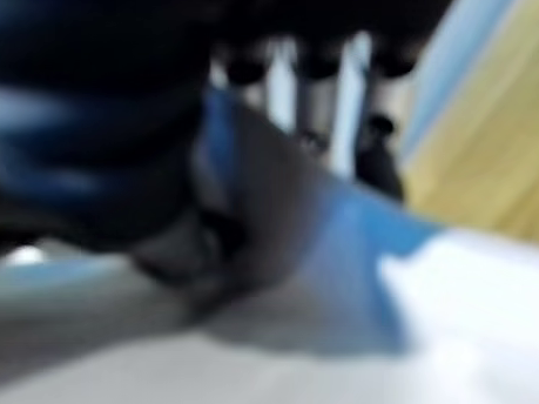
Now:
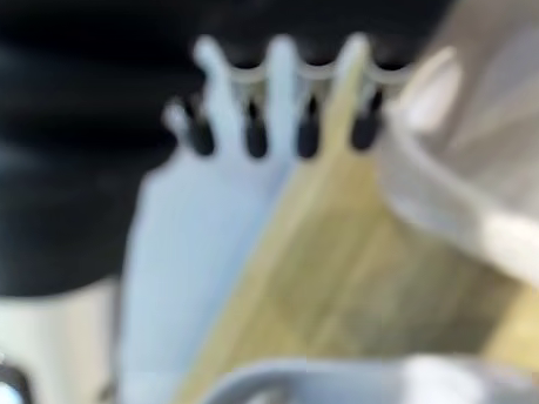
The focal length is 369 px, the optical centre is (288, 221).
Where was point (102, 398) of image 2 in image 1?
moved
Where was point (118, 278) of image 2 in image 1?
on the gripper
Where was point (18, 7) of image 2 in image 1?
on the gripper
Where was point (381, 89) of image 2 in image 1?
on the gripper
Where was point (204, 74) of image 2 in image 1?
on the gripper
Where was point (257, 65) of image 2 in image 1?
on the gripper
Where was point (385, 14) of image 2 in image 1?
on the gripper
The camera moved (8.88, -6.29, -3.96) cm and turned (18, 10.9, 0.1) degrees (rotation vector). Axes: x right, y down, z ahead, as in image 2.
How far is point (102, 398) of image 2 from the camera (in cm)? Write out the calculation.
In image 1: it moved, so can't triangulate
Depth by eye ≈ 10.7 cm
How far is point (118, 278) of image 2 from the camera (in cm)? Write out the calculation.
In image 1: it moves with the camera, so can't triangulate
Depth by eye ≈ 8.0 cm
